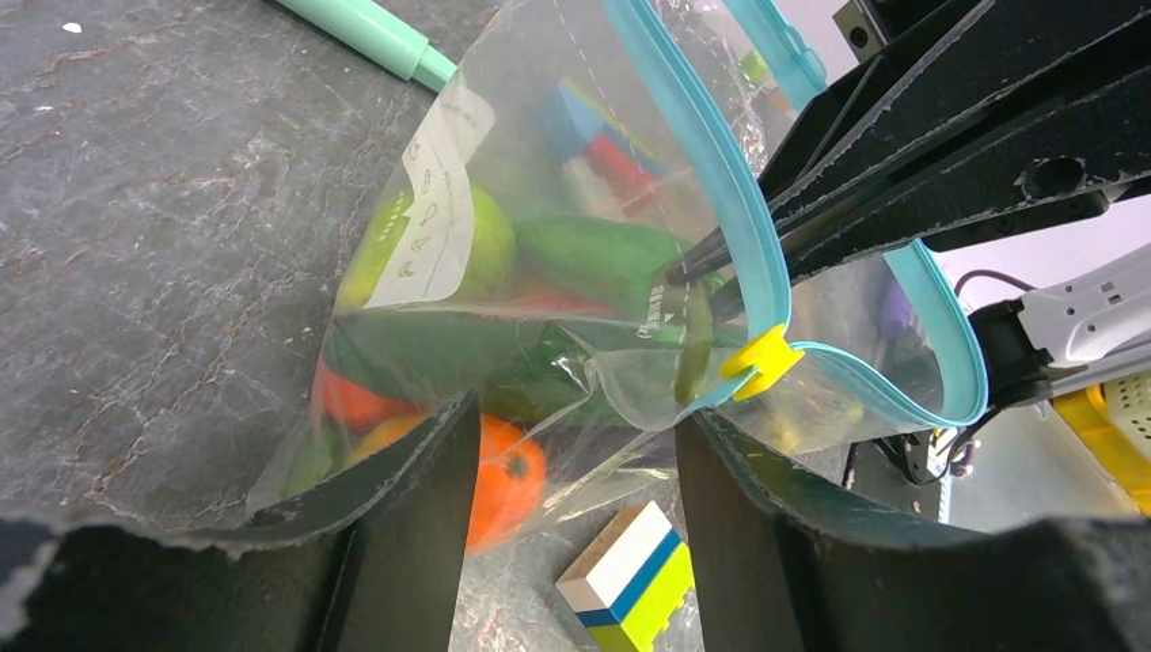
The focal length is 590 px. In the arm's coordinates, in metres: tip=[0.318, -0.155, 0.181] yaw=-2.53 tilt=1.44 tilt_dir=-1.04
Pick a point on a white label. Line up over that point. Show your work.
White label: at (425, 268)
Going straight down, the gripper lands at: (396, 531)
Error right in the picture ~ -0.030 m, after correcting for the viewing angle (in raw pixels, the point is right of the landing spot)
Error up in the picture ~ 0.069 m
Picture right, in the arm's axes = (cos(yaw), sin(yaw)) = (cos(-2.53), sin(-2.53)) = (-0.819, -0.574)
Picture up, in the arm's axes = (-sin(yaw), cos(yaw)) = (0.574, -0.819)
Move = error right * picture right + error up * picture up = -0.030 * (-0.819, -0.574) + 0.069 * (0.574, -0.819) = (0.064, -0.039) m
Goal = tip + move = (0.318, -0.155) + (0.064, -0.039) = (0.382, -0.194) m
Length of the move = sqrt(0.064**2 + (-0.039)**2) = 0.075 m
Lined up before the move (within 0.02 m)? 0.075 >= 0.02, so no
